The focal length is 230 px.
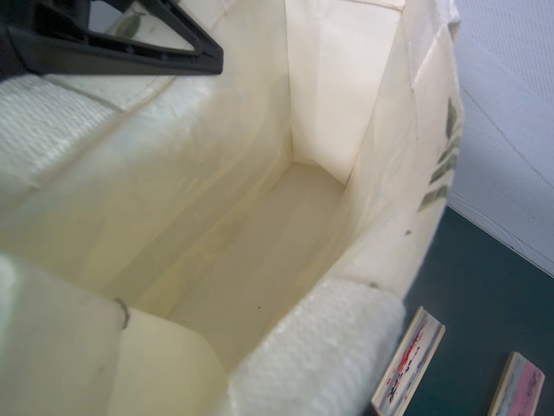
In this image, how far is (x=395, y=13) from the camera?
0.495 feet

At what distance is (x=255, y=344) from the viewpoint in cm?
24.9

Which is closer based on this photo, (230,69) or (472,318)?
(230,69)

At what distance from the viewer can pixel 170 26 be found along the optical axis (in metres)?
0.139

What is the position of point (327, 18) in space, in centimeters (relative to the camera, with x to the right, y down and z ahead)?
(4.2, -14.3, 18.4)

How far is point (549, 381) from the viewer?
224 mm

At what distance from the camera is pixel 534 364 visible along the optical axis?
0.231m

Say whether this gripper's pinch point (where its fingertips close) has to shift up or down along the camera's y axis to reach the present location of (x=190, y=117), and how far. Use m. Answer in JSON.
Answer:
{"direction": "up", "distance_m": 0.108}

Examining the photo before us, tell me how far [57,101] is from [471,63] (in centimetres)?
37.2

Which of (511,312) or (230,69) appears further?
(511,312)

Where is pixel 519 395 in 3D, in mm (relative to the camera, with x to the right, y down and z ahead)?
(253, 182, 220)

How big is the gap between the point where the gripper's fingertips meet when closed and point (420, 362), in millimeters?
237

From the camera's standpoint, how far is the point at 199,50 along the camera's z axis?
0.490 ft

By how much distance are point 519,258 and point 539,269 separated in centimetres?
2.5

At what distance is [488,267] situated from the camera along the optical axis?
292 mm

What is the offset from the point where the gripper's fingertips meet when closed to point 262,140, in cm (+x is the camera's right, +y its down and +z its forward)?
(-2.4, -11.8, 16.3)

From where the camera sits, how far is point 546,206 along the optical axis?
257 mm

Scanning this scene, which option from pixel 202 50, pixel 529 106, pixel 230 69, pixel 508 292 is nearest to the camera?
pixel 202 50

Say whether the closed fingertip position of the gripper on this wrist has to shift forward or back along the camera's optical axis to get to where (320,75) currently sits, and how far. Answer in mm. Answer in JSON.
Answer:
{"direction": "forward", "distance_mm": 127}

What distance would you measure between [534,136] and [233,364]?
1.328 ft

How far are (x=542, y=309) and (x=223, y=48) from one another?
44.2cm

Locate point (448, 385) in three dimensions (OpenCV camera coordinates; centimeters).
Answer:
(18.3, 17.7, 23.2)

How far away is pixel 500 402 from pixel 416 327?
96 millimetres

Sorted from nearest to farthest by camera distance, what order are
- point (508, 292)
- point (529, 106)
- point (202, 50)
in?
point (202, 50)
point (529, 106)
point (508, 292)

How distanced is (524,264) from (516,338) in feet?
0.338

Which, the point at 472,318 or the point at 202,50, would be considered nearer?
the point at 202,50

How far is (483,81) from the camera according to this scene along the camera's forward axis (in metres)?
0.250
